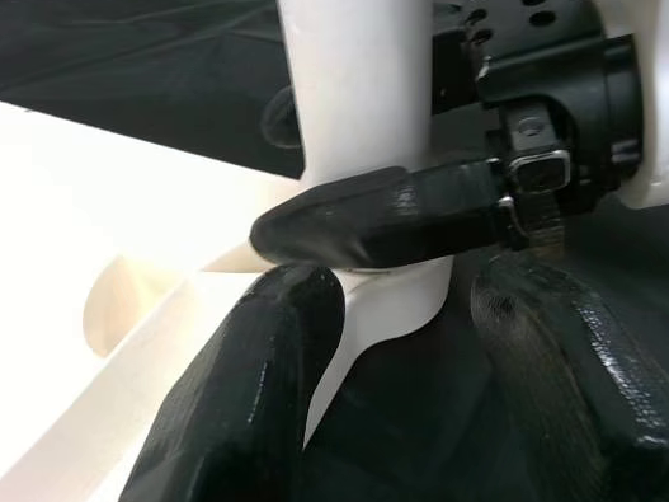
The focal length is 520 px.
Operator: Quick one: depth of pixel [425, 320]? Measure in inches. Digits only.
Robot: 7.0
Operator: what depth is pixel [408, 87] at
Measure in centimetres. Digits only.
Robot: 12.7
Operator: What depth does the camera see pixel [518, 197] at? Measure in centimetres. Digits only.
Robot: 11.2
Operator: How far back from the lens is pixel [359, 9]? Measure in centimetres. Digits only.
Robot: 11.5
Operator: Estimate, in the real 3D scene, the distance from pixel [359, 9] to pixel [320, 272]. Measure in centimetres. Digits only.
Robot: 6.1
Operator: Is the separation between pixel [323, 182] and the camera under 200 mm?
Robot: yes
